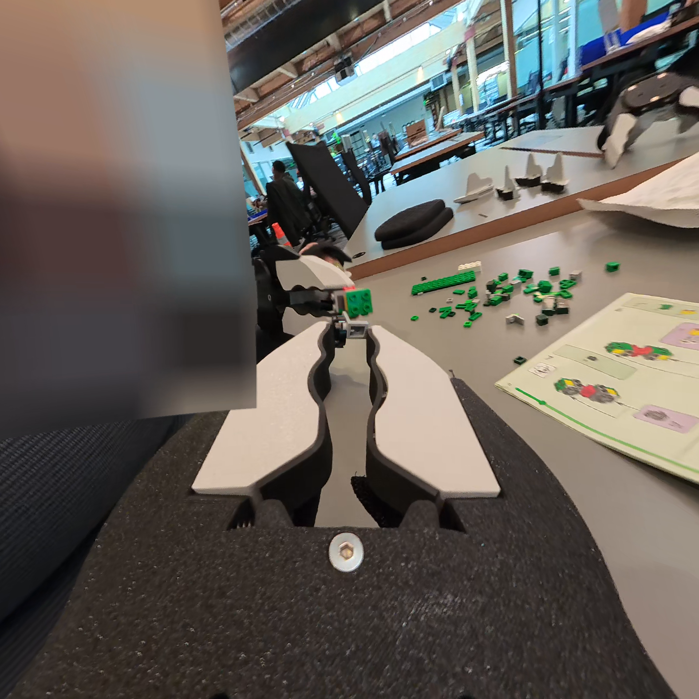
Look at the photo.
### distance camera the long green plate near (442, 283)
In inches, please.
Close to 17.8 inches.

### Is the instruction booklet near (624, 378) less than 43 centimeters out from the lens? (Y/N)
Y

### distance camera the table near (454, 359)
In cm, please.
Maybe 31.1 centimeters.

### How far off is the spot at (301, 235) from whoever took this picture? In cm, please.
About 338.5 centimeters.

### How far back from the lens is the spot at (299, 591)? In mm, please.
Roughly 45 millimeters from the viewpoint.

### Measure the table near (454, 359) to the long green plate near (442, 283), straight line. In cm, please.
About 18.3 centimeters apart.

